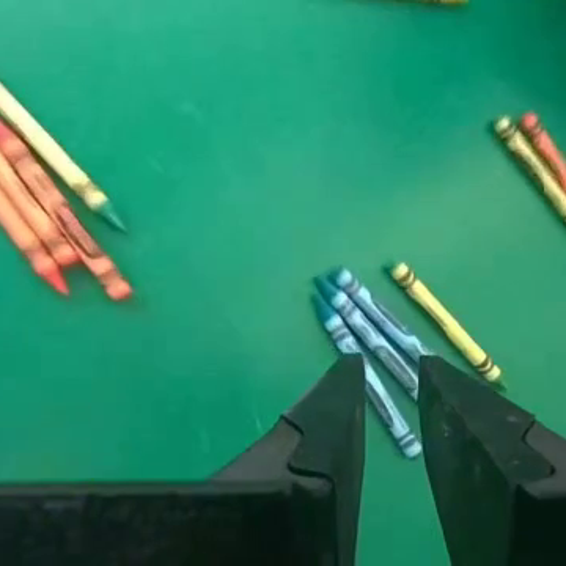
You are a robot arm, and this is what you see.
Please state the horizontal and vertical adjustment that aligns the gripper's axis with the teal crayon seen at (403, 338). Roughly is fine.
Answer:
1 in to the right / 2 in down
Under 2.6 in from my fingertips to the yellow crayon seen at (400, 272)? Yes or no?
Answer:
no
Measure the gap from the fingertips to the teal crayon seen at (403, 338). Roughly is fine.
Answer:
6 in
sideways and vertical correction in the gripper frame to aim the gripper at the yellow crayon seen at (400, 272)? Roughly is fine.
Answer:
1 in to the right / 1 in down
